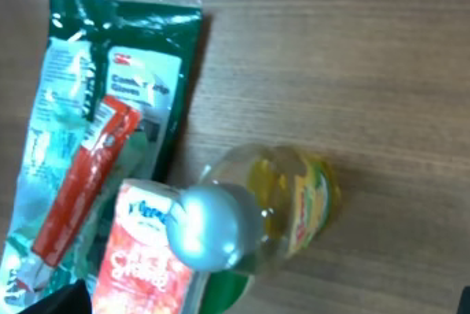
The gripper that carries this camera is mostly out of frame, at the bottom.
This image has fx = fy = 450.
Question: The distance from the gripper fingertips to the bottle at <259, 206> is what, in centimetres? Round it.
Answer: 8

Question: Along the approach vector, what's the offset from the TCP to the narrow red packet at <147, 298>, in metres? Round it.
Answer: 0.10

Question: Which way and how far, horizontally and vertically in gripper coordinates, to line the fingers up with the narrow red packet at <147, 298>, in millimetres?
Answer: 63 left / 91 down

